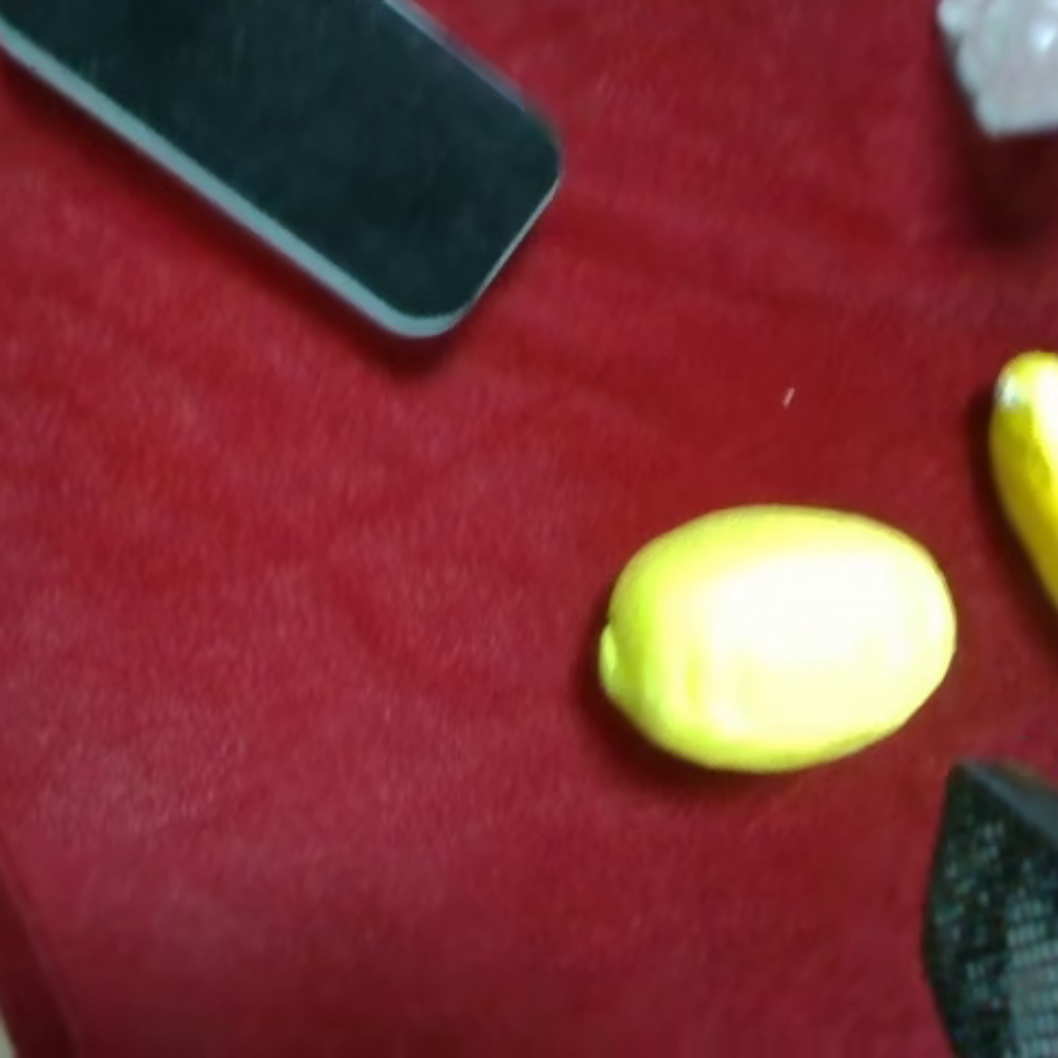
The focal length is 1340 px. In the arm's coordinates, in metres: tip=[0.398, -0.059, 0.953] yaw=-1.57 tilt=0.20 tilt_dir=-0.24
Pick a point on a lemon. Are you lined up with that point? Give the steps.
Lemon: at (779, 635)
Spot straight below the gripper: (325, 475)
Gap right in the picture ≈ 0.098 m
Gap up in the picture ≈ -0.027 m
Picture right, in the arm's axes = (cos(yaw), sin(yaw)) = (cos(-1.57), sin(-1.57)) = (0.001, -1.000)
Picture up, in the arm's axes = (-sin(yaw), cos(yaw)) = (1.000, 0.001)
Move = gap right * picture right + gap up * picture up = 0.098 * (0.001, -1.000) + (-0.027) * (1.000, 0.001) = (-0.027, -0.098) m
New position = tip + move = (0.398, -0.059) + (-0.027, -0.098) = (0.371, -0.157) m
Length of the move = sqrt((-0.027)^2 + (-0.098)^2) = 0.102 m
Lined up (within 0.02 m)? 0.102 >= 0.02, so no
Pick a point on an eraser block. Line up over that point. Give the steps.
Eraser block: at (276, 137)
Spot straight below the gripper: (325, 475)
Gap right in the picture ≈ -0.012 m
Gap up in the picture ≈ 0.079 m
Picture right, in the arm's axes = (cos(yaw), sin(yaw)) = (cos(-1.57), sin(-1.57)) = (0.001, -1.000)
Picture up, in the arm's axes = (-sin(yaw), cos(yaw)) = (1.000, 0.001)
Move = gap right * picture right + gap up * picture up = -0.012 * (0.001, -1.000) + 0.079 * (1.000, 0.001) = (0.079, 0.012) m
New position = tip + move = (0.398, -0.059) + (0.079, 0.012) = (0.477, -0.047) m
Length of the move = sqrt(0.079^2 + 0.012^2) = 0.080 m
Lined up already (within 0.02 m)? 0.080 >= 0.02, so no
